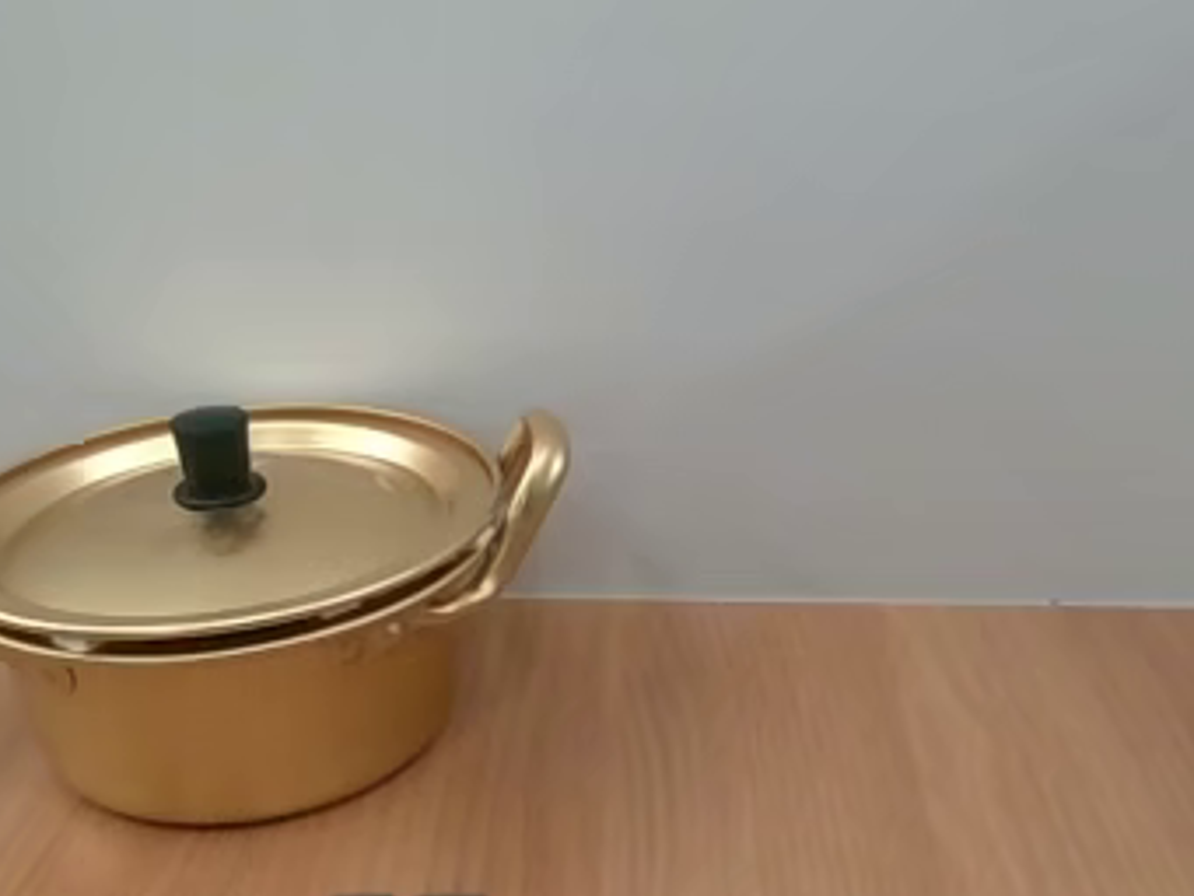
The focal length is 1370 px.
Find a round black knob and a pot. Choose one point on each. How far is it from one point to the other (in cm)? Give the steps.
Round black knob: pixel (208, 435), depth ≈ 39.8 cm
Pot: pixel (225, 596), depth ≈ 35.7 cm
Gap across the image ≈ 5.0 cm
Depth gap = 39.8 − 35.7 = 4.1 cm
Distance = √(gap across the image² + depth gap²) = √(5.0² + 4.1²) = 6.5 cm
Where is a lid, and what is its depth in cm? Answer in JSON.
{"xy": [208, 523], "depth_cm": 40.3}
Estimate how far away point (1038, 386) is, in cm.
45.7
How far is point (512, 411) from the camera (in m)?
0.480
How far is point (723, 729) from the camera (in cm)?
42.7
